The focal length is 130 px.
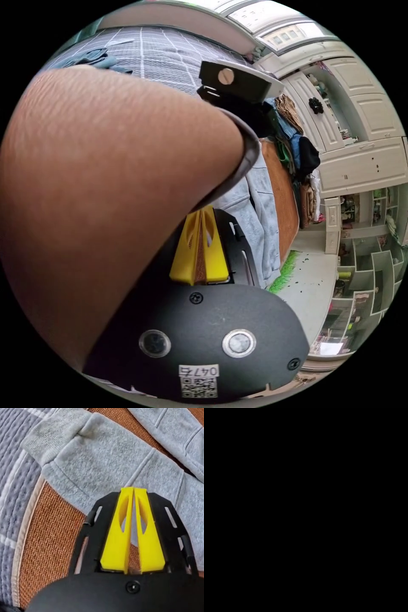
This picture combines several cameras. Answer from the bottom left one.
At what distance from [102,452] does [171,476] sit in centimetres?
21.7

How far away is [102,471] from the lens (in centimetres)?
29.3

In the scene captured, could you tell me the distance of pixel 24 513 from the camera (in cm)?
27.2

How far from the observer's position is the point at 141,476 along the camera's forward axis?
1.054 ft

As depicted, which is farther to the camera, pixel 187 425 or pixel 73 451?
pixel 187 425

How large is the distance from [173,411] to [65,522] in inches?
20.77

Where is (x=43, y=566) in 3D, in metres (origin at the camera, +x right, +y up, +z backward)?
(-0.144, -0.137, -0.286)

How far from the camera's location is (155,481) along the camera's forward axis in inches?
13.00

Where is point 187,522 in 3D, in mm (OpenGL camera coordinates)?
(276, -50, -357)

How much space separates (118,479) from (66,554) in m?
0.22

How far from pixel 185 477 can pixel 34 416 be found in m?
0.49

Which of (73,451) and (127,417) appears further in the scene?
(127,417)

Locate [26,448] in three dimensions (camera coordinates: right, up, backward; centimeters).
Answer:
(-17.8, 12.6, -24.4)

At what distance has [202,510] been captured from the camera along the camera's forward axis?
0.36m

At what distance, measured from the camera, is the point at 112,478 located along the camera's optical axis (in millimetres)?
302

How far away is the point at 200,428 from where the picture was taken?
0.35 metres

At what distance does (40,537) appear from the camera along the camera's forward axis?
28.7cm

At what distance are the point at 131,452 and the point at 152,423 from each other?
0.14 meters

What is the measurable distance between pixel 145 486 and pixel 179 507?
0.454ft

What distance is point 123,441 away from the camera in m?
0.30
